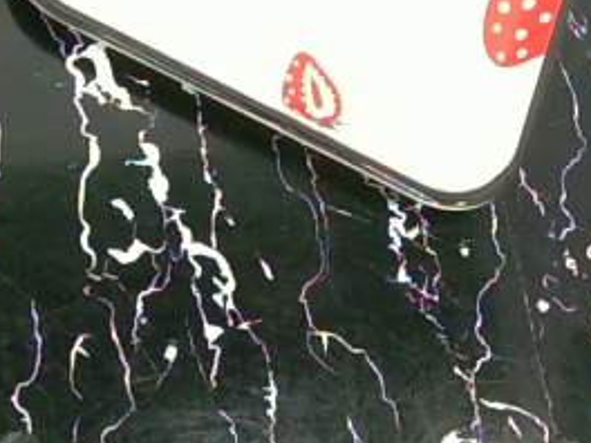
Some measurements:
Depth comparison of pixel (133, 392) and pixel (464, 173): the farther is pixel (464, 173).
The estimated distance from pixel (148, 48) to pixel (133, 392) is 0.156 metres.
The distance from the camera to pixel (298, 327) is 0.396 metres.
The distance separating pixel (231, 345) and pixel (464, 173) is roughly 0.145 metres.
